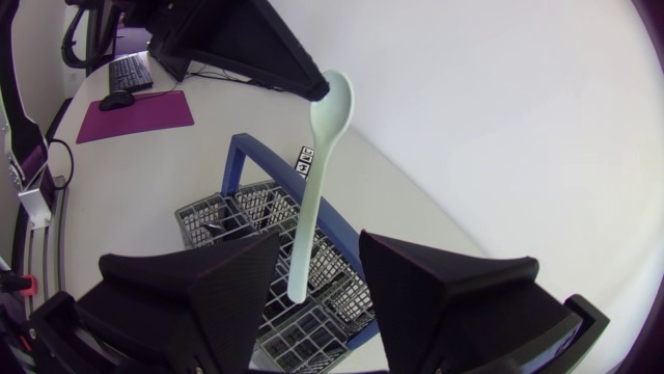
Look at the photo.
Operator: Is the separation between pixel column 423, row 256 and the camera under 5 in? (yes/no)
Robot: yes
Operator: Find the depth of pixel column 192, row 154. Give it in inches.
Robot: 18.4 in
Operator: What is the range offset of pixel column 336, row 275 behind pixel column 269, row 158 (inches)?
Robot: 1.7 in
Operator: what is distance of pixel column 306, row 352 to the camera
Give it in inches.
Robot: 6.3 in
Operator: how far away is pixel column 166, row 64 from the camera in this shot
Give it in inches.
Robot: 29.7 in
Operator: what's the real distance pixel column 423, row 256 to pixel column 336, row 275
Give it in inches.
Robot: 7.4 in
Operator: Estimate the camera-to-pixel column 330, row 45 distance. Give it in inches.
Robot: 34.6 in
